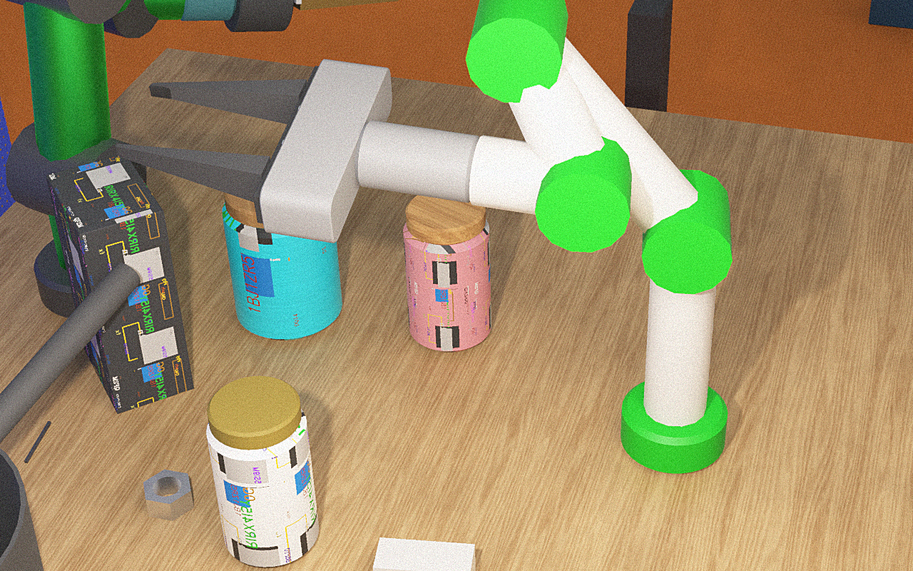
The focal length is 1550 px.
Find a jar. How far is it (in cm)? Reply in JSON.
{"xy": [279, 277], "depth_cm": 121.9}
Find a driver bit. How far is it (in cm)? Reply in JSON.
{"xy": [37, 442], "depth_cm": 116.8}
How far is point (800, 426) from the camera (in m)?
1.16
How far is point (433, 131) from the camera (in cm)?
99.1
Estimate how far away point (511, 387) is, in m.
1.21
